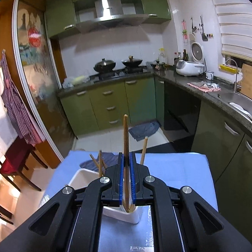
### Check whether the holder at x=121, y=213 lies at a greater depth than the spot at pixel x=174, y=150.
no

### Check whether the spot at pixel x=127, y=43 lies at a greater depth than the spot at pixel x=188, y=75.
yes

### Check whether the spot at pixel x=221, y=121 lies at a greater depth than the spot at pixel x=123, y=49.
no

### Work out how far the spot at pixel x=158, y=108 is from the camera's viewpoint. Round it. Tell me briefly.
161 cm or so.

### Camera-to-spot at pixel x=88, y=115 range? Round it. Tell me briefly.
Its depth is about 159 cm.

